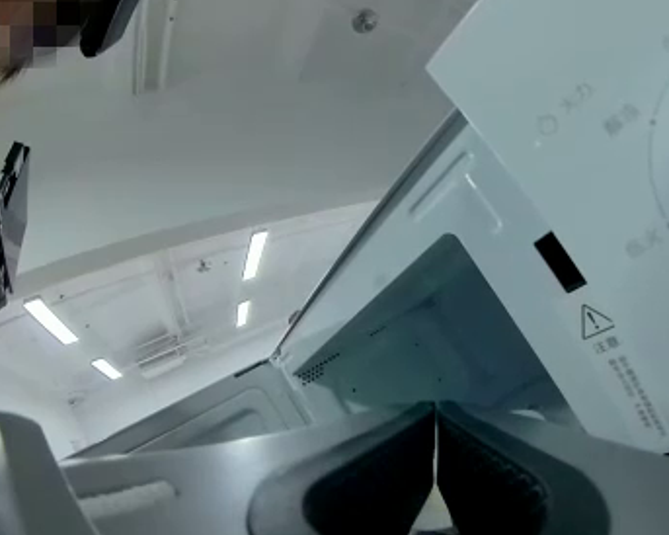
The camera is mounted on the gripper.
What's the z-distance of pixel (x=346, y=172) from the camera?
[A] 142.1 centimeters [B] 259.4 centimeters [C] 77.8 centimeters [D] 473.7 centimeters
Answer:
B
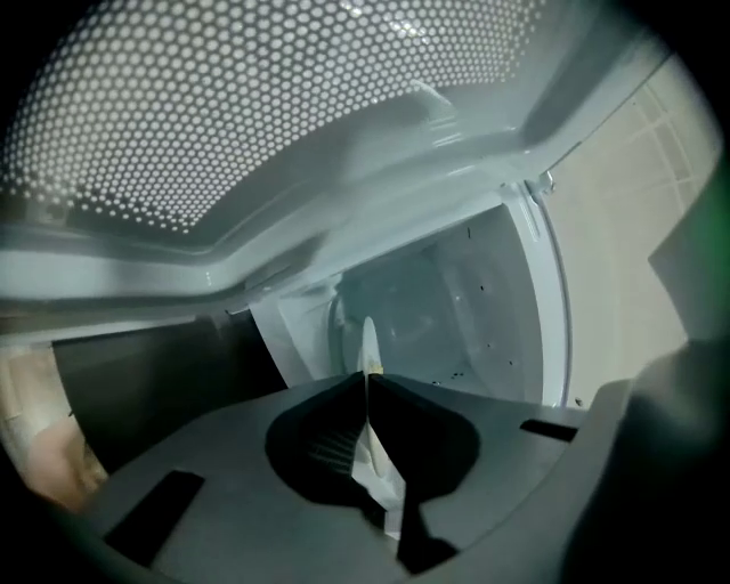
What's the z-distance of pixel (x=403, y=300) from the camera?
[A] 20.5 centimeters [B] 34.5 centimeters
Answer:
B
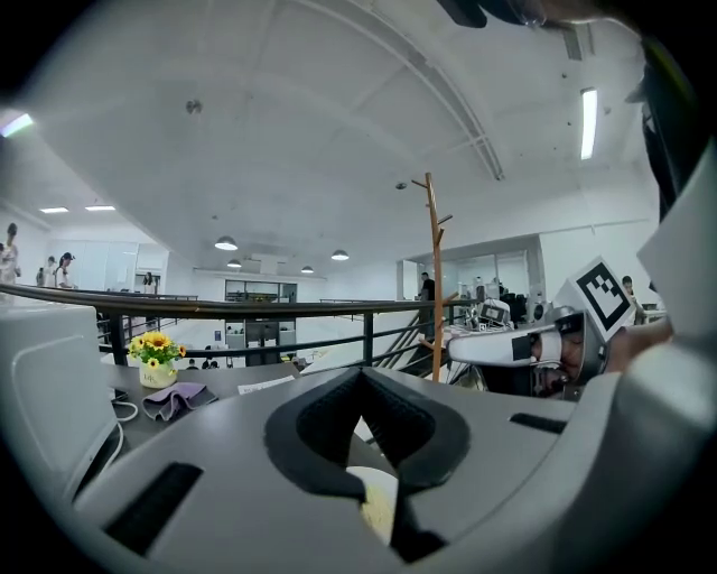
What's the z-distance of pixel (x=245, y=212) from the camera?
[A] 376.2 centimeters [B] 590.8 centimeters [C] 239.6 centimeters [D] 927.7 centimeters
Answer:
A
